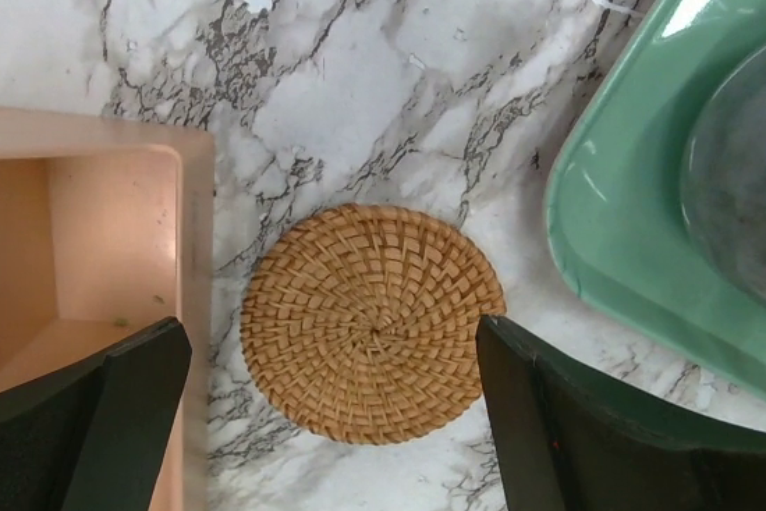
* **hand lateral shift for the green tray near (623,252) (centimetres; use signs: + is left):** -11.1
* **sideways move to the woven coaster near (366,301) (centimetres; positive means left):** -1.1
